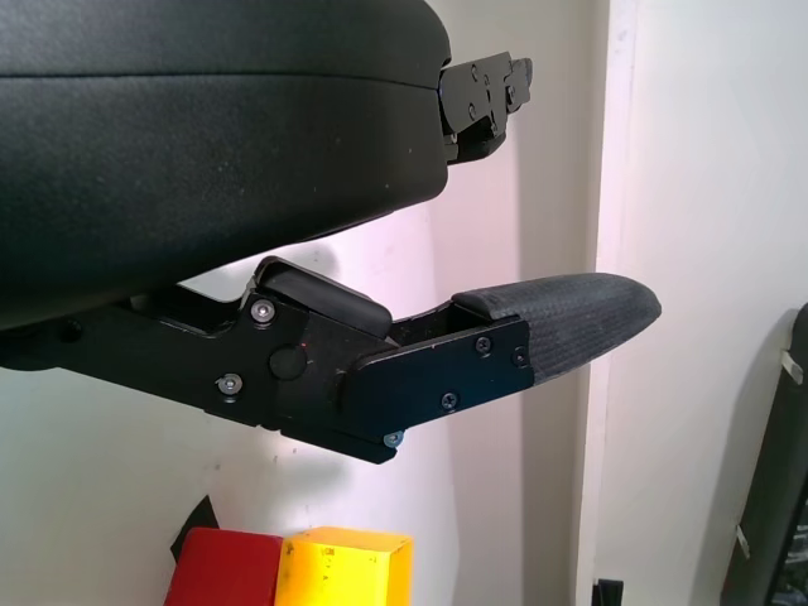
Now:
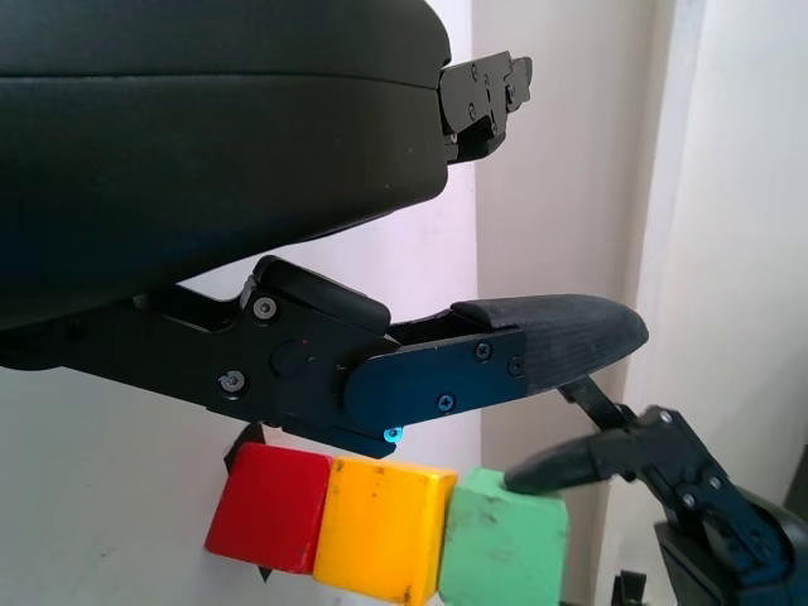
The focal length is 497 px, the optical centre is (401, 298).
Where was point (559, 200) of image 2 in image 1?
[516, 224]
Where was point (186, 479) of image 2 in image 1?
[129, 578]
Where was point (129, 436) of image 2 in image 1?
[61, 550]
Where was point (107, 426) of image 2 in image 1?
[35, 546]
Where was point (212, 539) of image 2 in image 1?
out of view
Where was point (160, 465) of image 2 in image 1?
[99, 571]
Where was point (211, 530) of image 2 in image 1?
out of view
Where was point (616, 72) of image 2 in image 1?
[563, 101]
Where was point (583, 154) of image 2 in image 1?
[537, 180]
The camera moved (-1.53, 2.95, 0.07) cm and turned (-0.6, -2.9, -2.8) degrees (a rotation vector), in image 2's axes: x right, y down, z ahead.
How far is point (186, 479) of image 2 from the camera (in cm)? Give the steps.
In image 1: (129, 578)
Lens distortion: small
With the camera's turn undone = (129, 578) rotated by (0.6, 2.9, 2.8) degrees = (150, 551)
Disparity in y = 551 - 479 = 72 px
Pixels from centre = 551 - 298 = 253 px
Depth = (focal length · move down - pixels from centre · move ahead) / disparity = (497 · 2.95 - 253 · 0.07) / 72 = (1466.15 - 17.71) / 72 = 1448.44 / 72 = 20.1 cm
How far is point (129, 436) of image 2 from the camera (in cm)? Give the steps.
In image 1: (61, 550)
Lens distortion: small
With the camera's turn undone = (61, 550) rotated by (0.6, 2.9, 2.8) degrees = (87, 520)
Disparity in y = 520 - 436 = 84 px
Pixels from centre = 520 - 298 = 222 px
Depth = (focal length · move down - pixels from centre · move ahead) / disparity = (497 · 2.95 - 222 · 0.07) / 84 = (1466.15 - 15.54) / 84 = 1450.61 / 84 = 17.3 cm
